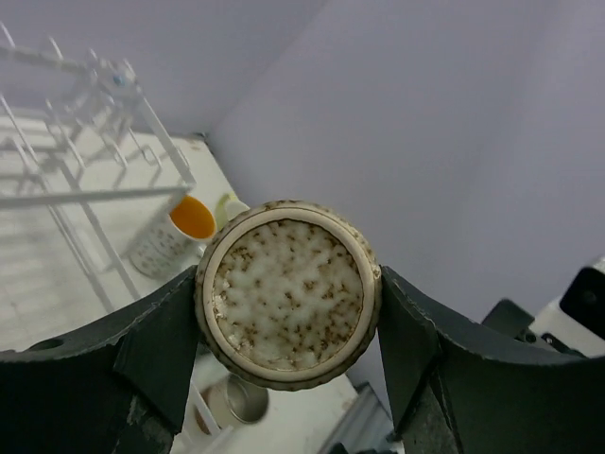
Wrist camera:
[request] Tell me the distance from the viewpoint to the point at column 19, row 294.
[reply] 17.0 inches
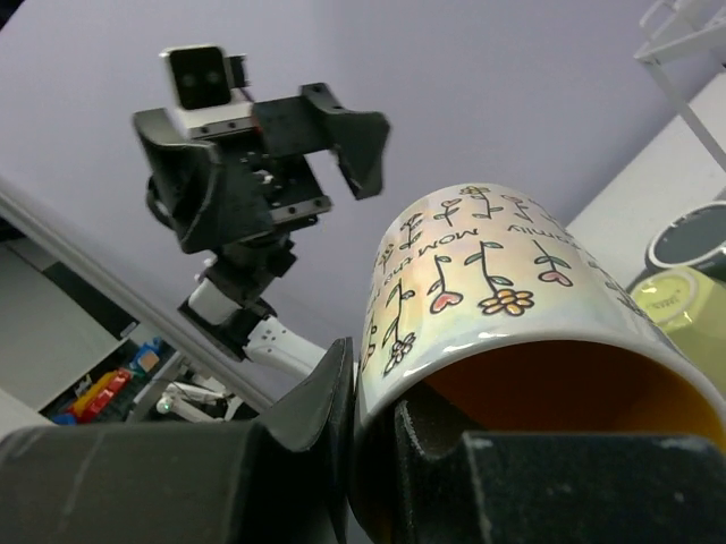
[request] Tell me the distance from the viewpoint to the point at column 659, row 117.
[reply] 31.6 inches
